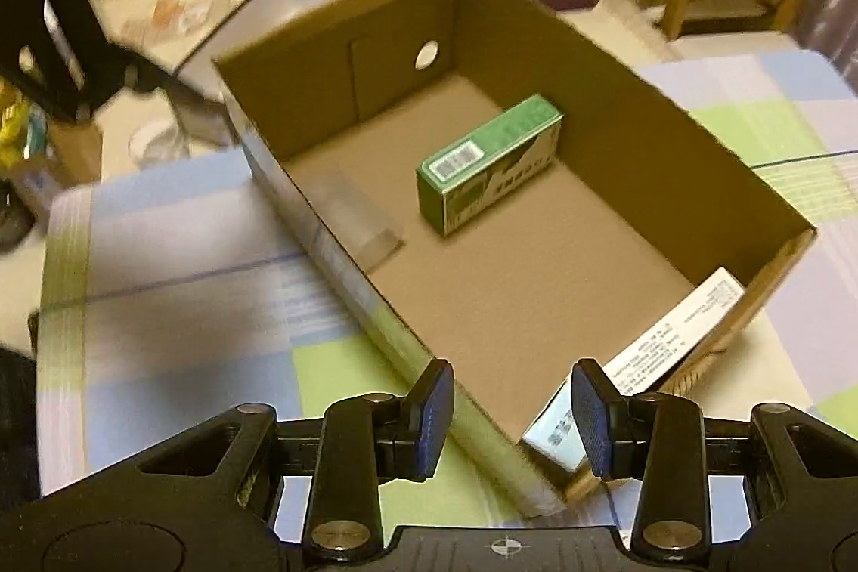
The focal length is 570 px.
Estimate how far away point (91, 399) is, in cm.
31.3
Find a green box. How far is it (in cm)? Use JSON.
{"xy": [471, 173], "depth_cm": 38.1}
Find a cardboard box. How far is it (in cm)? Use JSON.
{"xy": [559, 275], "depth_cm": 41.0}
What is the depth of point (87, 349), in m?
0.332
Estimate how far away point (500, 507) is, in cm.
31.7
